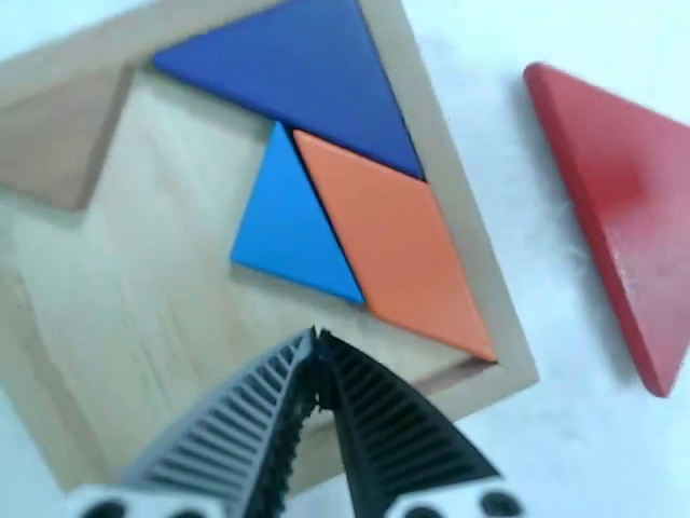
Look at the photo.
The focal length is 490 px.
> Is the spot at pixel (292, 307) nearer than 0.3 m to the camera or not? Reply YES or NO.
YES
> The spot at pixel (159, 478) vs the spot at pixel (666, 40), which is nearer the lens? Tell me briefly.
The spot at pixel (159, 478), it seems.
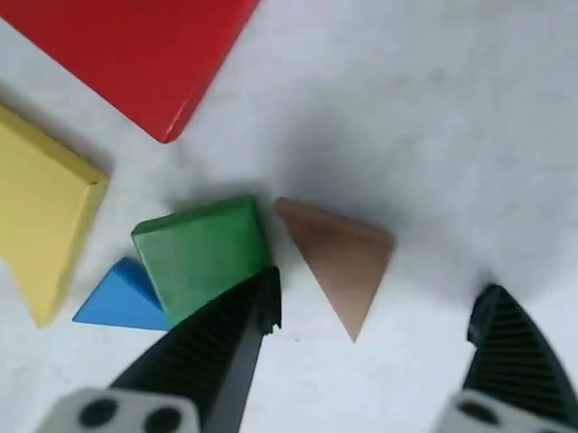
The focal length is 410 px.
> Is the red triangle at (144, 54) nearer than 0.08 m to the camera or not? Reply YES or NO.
NO
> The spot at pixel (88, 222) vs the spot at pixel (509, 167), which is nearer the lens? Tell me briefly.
The spot at pixel (509, 167), it seems.
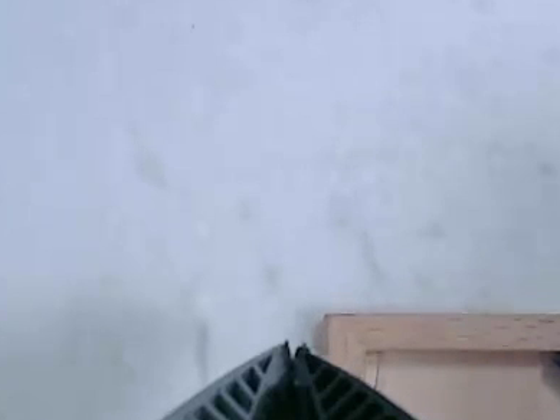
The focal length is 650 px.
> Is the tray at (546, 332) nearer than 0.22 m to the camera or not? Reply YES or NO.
YES
